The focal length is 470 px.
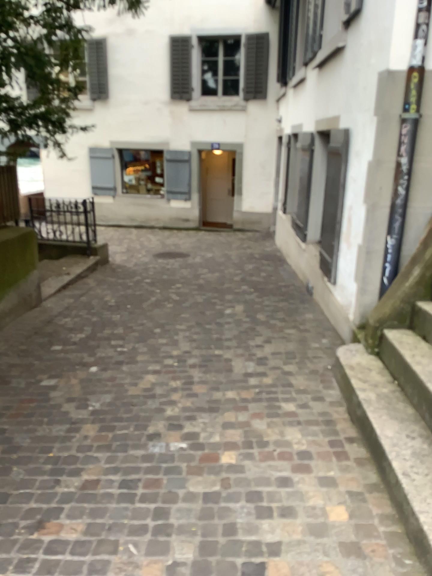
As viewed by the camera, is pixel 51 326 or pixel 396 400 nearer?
pixel 396 400

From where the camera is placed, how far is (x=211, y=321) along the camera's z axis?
191 inches

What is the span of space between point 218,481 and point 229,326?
241 centimetres

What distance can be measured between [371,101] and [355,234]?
105cm

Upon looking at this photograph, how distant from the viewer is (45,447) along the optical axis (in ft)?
8.77

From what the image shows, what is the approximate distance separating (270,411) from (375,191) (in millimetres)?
1849

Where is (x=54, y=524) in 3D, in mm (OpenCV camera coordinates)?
(-706, 1064, 2082)

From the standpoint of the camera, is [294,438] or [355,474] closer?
[355,474]

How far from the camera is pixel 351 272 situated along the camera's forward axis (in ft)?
13.2

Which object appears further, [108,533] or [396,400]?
[396,400]

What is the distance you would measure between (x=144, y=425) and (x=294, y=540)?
4.01 ft

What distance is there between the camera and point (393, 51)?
10.5ft

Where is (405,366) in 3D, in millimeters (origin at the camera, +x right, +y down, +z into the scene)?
(1138, 510, 2846)

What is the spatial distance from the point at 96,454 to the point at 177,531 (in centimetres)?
75

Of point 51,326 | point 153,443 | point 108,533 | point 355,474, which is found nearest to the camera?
point 108,533

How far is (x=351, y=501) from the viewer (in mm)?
2186

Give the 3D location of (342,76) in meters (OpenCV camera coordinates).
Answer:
(1.26, -2.04, 4.72)

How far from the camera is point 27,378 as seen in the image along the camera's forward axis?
3.62 metres

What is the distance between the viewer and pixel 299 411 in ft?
9.82

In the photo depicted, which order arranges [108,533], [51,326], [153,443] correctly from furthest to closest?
[51,326] → [153,443] → [108,533]

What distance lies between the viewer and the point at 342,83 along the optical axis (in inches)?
186

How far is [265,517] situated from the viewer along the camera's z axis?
2096mm

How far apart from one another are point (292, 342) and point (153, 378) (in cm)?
133
